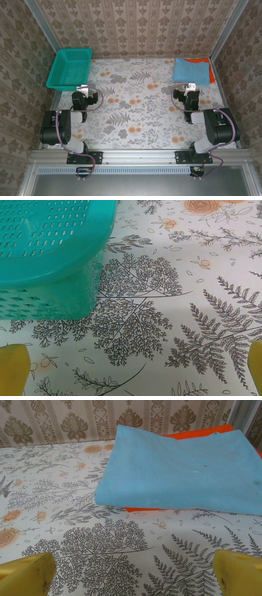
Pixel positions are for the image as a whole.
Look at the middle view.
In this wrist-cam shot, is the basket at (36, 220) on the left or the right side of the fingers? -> Easy: left.
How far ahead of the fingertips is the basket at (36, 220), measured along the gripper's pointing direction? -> Still 20.4 cm.
